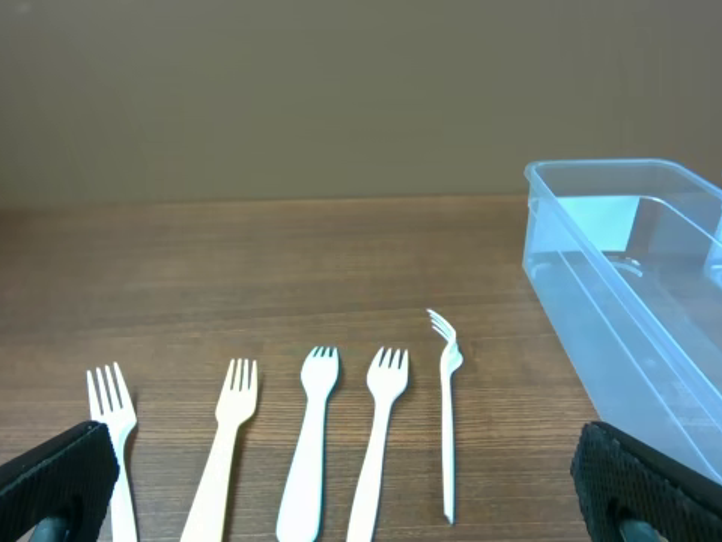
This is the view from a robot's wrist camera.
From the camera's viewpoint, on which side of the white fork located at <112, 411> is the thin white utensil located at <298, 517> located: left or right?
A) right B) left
A
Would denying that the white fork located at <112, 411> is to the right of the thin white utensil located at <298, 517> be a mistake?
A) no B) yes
A
